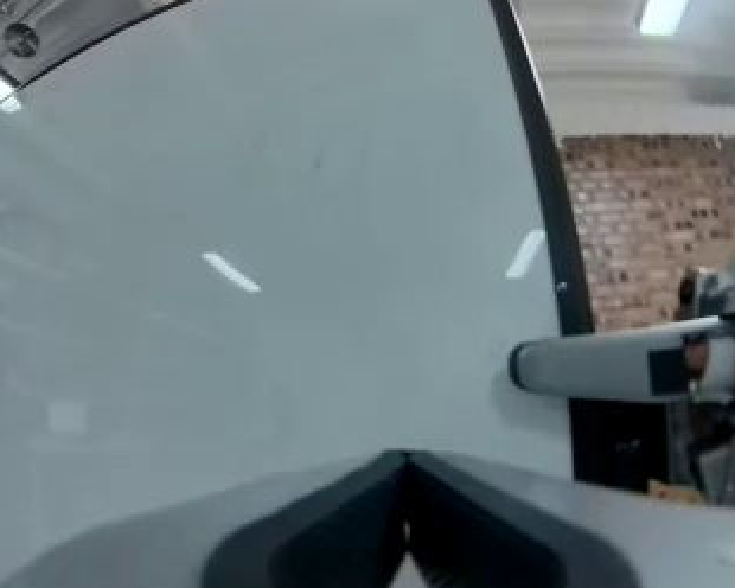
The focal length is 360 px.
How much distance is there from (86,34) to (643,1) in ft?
7.737

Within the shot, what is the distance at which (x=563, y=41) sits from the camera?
1.317 m

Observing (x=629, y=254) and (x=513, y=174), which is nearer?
(x=513, y=174)

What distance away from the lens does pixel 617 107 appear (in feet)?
4.713

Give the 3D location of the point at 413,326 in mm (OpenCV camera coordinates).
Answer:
(27, 19, 208)

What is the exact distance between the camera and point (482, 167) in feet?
0.726

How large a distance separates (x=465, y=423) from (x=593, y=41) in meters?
1.954

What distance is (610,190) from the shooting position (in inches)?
52.78

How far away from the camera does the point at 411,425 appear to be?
196 millimetres

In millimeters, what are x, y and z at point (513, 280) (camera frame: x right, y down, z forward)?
(89, -8, 207)

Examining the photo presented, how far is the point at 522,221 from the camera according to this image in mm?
213

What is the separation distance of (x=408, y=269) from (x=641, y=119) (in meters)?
1.962

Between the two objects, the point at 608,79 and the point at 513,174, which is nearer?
the point at 513,174

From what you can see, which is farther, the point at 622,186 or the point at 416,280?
the point at 622,186

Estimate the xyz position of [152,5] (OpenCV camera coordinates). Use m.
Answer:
(-0.859, -1.119, 1.047)

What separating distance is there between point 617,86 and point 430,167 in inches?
82.63

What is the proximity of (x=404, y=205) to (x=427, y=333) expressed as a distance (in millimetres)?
84

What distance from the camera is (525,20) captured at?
1250mm

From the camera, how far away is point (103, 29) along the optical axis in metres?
1.221

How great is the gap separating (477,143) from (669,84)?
2.221 m

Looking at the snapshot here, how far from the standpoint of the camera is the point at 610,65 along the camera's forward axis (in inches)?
54.55
